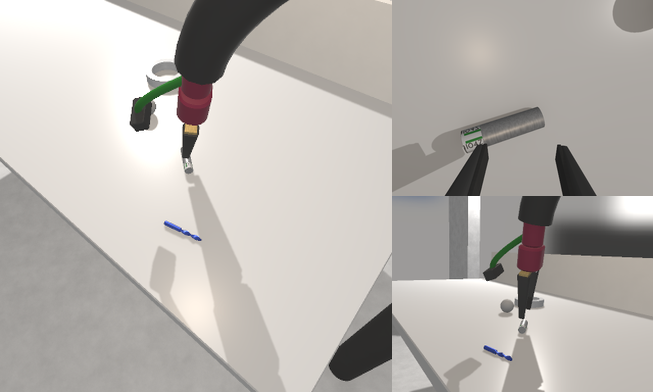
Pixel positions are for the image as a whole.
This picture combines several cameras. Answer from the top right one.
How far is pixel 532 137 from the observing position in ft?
0.512

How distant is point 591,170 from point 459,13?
0.205 m

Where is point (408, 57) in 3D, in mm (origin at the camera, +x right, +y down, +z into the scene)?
(-75, -27, 109)

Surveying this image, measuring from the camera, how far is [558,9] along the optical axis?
0.124 m

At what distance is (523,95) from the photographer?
140mm

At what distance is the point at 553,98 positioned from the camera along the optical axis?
0.487 feet

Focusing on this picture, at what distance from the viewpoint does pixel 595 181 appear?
0.202 m

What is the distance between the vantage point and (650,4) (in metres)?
0.144

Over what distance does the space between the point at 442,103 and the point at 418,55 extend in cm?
3.6

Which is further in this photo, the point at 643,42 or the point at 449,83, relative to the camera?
the point at 643,42

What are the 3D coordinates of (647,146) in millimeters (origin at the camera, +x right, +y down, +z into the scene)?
(159, 62, 207)

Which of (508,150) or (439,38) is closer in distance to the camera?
(439,38)

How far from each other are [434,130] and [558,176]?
5.34 inches

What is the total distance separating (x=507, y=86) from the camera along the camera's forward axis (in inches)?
5.24

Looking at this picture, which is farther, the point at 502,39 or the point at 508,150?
the point at 508,150

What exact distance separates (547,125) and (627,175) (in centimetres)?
15.2

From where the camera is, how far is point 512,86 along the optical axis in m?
0.134
